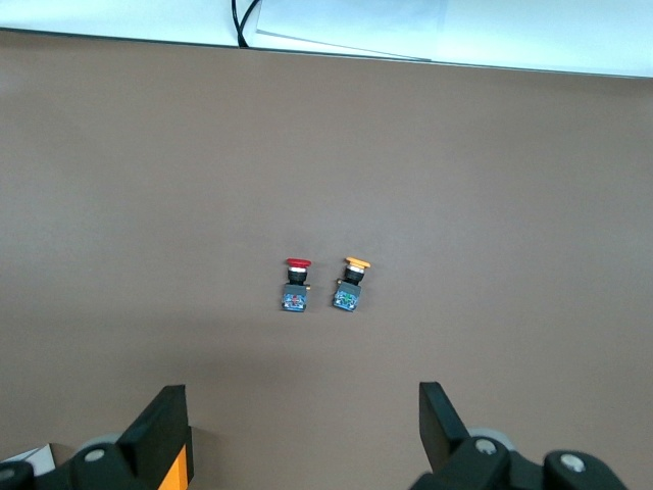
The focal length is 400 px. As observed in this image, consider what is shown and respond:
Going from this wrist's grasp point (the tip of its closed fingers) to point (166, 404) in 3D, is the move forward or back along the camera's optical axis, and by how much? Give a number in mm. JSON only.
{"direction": "back", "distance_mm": 32}

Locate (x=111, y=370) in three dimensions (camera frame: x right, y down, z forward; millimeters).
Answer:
(-332, 189, 599)

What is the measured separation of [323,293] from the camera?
0.615 m

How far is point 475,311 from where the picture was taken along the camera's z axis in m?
0.620

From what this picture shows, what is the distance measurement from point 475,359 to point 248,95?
0.552 m

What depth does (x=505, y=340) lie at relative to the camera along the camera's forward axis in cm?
61.9

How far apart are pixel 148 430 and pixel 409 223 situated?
0.547m

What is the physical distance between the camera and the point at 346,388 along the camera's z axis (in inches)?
23.95

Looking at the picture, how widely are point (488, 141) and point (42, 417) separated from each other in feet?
2.672

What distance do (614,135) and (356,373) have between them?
0.572m

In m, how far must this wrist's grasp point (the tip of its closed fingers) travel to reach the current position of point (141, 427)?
0.065

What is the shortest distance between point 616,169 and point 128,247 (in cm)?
79.4

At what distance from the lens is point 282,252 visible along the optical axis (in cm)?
61.7

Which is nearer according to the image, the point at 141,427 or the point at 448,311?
the point at 141,427

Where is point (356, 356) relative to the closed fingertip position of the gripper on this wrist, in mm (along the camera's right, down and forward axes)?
(54, 111, 448)

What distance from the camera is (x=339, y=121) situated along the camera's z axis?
2.069 feet

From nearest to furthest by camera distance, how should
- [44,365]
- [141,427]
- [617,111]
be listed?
[141,427] → [44,365] → [617,111]

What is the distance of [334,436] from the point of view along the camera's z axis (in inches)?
23.77

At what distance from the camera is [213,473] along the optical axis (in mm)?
596

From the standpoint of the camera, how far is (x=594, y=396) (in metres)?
0.618

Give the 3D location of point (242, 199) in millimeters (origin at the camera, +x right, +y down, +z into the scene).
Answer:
(-136, -74, 619)

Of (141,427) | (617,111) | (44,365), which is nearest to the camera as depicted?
(141,427)

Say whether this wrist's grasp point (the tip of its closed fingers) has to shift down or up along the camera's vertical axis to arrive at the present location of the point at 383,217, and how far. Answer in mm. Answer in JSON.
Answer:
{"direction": "up", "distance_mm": 105}

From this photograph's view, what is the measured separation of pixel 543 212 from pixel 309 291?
0.395 meters

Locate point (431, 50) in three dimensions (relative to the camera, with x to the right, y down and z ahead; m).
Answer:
(0.166, -0.319, 0.639)

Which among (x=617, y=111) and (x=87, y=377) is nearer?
(x=87, y=377)
